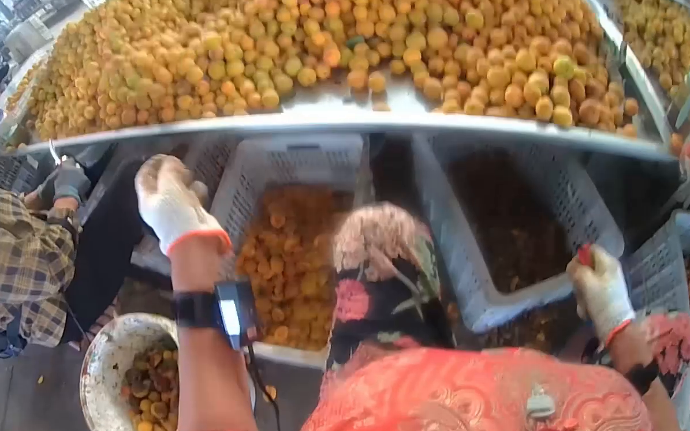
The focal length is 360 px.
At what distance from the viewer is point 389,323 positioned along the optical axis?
0.447m

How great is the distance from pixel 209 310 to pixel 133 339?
53.2 cm

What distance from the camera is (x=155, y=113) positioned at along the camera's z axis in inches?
31.04

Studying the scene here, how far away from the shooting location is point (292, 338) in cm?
86.7

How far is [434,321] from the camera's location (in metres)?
0.472

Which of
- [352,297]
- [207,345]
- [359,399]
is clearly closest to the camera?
[359,399]

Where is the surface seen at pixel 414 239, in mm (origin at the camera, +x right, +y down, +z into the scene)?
(98, 33, 491)

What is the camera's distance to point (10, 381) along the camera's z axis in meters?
0.909

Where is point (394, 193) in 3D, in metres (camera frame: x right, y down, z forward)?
(0.168, -0.073, 1.199)

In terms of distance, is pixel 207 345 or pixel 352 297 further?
pixel 352 297

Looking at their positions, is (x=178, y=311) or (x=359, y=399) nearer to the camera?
(x=359, y=399)

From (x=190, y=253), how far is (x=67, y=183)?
0.582 m

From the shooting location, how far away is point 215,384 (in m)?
0.306

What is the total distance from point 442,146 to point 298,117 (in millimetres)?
320

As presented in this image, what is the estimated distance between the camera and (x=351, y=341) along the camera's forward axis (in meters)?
0.445

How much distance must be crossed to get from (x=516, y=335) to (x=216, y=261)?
773mm

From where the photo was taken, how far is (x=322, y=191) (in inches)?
41.28

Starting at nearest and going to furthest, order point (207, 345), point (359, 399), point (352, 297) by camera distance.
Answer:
point (359, 399) < point (207, 345) < point (352, 297)

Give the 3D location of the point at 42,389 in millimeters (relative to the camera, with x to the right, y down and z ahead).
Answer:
(-1194, 724, 910)

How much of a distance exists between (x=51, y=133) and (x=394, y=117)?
113.6cm

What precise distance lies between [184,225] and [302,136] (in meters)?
0.569

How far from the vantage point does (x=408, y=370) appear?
0.286 m
